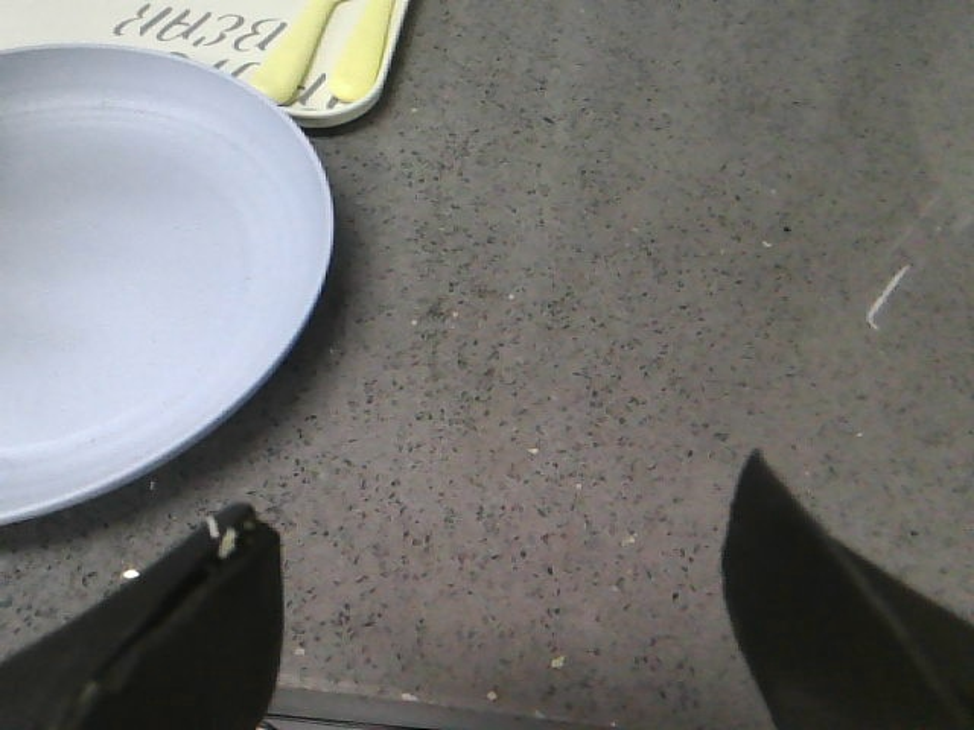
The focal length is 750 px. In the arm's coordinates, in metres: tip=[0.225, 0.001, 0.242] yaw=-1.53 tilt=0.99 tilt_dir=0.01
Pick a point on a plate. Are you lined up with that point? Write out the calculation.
Plate: at (168, 198)
Spot straight below the gripper: (479, 718)
Error right in the image ≈ -0.135 m
Error up in the image ≈ 0.203 m
Image right, in the arm's axes = (cos(yaw), sin(yaw)) = (cos(-1.53), sin(-1.53)) = (0.041, -0.999)
Image up, in the arm's axes = (-sin(yaw), cos(yaw)) = (0.999, 0.041)
Move = error right · image right + error up · image up = -0.135 · (0.041, -0.999) + 0.203 · (0.999, 0.041) = (0.197, 0.143) m
Target = tip + move = (0.225, 0.001) + (0.197, 0.143) = (0.422, 0.144) m
Length of the move = √(0.197² + 0.143²) = 0.243 m
Lined up (within 0.02 m)? 0.243 ≥ 0.02, so no
